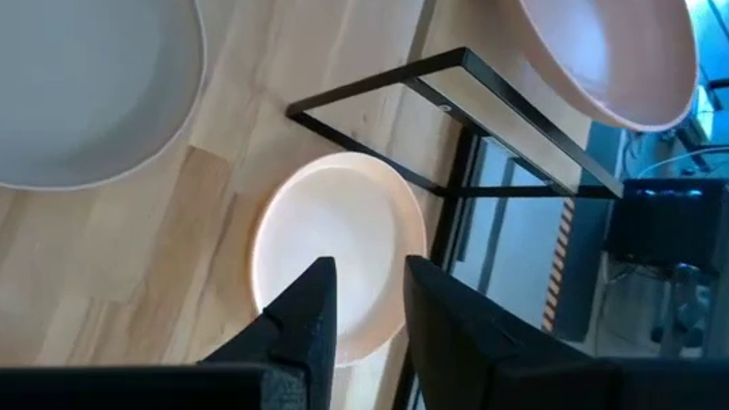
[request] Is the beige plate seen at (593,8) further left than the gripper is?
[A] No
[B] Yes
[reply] A
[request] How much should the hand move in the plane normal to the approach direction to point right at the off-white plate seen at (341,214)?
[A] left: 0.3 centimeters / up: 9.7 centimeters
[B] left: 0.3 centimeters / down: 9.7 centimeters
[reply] B
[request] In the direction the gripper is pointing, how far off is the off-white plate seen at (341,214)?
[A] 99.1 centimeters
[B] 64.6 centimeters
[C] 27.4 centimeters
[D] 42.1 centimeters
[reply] C
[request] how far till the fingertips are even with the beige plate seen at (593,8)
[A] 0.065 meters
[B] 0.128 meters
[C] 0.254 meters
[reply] C
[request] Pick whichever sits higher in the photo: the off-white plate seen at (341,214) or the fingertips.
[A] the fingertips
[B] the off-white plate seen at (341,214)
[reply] B
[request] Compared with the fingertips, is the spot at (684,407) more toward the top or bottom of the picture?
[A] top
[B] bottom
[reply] B
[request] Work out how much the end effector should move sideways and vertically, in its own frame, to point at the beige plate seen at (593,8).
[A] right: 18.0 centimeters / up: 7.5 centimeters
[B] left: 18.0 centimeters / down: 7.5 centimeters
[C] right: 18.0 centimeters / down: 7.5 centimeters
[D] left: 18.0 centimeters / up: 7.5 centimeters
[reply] A
